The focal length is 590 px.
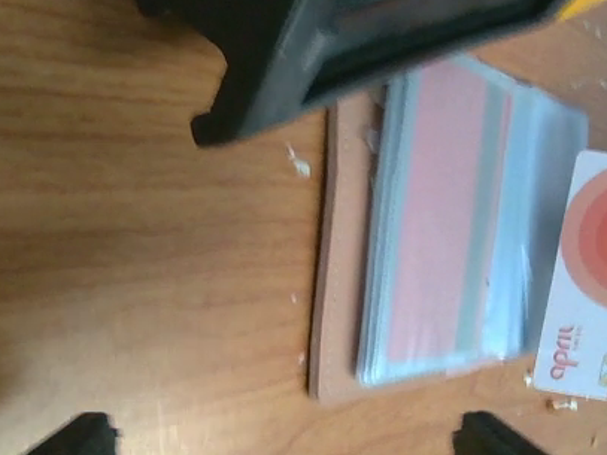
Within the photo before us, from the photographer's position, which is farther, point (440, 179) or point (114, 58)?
point (440, 179)

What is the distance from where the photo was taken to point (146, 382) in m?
0.122

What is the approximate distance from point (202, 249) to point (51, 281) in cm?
3.4

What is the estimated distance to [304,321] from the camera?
15.3cm

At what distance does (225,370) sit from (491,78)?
0.123 metres

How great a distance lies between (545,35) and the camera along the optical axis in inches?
9.19

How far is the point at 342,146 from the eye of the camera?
0.154 meters

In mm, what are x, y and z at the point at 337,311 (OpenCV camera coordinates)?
(9, 22, 158)

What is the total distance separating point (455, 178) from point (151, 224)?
0.097 meters

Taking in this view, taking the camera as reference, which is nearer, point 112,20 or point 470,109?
point 112,20

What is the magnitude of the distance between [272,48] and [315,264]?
0.081 meters

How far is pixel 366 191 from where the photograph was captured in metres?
0.161

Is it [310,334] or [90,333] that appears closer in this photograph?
[90,333]

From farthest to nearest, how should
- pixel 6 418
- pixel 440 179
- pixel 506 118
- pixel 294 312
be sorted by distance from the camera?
pixel 506 118, pixel 440 179, pixel 294 312, pixel 6 418

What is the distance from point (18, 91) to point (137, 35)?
1.06 inches

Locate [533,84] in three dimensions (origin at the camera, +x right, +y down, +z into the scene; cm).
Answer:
(8.8, -5.5, 22.9)

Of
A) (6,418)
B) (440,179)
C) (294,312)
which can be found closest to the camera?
(6,418)

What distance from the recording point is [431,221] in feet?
0.558

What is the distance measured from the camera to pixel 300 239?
5.92 inches

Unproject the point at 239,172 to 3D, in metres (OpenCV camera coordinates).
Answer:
(-0.015, -0.013, 0.135)

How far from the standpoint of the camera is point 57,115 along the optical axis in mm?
106

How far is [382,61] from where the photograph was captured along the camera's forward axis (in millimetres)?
108

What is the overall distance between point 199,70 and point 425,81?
0.223ft
